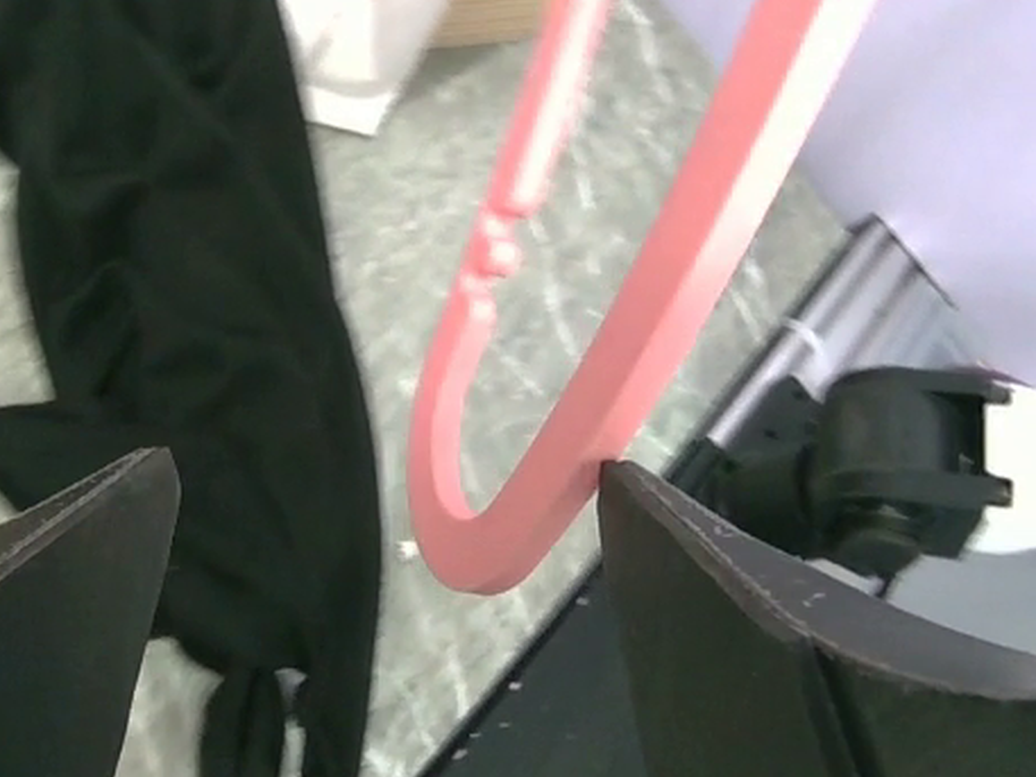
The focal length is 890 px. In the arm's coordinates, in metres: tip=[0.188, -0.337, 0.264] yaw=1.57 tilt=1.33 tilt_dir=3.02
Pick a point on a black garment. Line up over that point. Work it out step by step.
Black garment: at (98, 23)
Going straight down, the gripper lands at: (131, 635)
Gap right in the picture ≈ -0.059 m
Gap up in the picture ≈ 0.229 m
Picture right, in the arm's axes = (cos(yaw), sin(yaw)) = (cos(1.57), sin(1.57)) = (0.001, 1.000)
Picture up, in the arm's axes = (-sin(yaw), cos(yaw)) = (-1.000, 0.001)
Move = gap right * picture right + gap up * picture up = -0.059 * (0.001, 1.000) + 0.229 * (-1.000, 0.001) = (-0.229, -0.059) m
Target = tip + move = (0.188, -0.337) + (-0.229, -0.059) = (-0.041, -0.396) m
Length of the move = sqrt((-0.229)^2 + (-0.059)^2) = 0.236 m
Lined up to begin with (within 0.02 m)? 0.236 >= 0.02, so no
